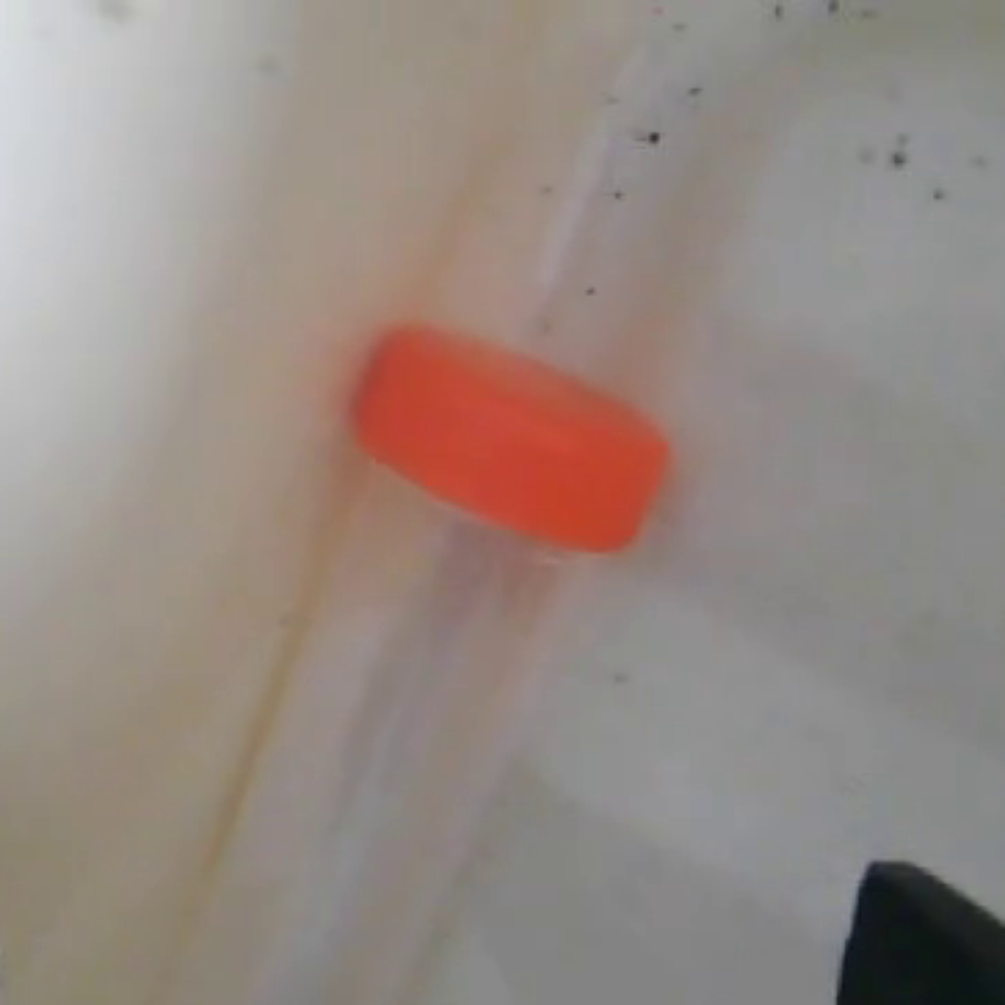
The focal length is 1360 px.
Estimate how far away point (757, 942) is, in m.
0.165
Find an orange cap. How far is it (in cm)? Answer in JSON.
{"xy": [509, 440], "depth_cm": 13.8}
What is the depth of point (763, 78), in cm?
15.0
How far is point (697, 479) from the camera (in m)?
0.159
